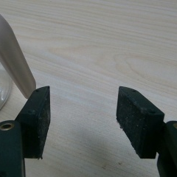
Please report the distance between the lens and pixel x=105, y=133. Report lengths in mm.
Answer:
134 millimeters.
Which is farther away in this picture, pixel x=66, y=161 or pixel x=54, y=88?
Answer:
Pixel x=54, y=88.
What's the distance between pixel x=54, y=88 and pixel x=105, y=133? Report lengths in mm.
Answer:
64 millimeters.
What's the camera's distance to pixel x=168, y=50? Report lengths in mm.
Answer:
192 millimeters.
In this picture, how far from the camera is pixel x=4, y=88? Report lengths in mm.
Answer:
152 millimeters.
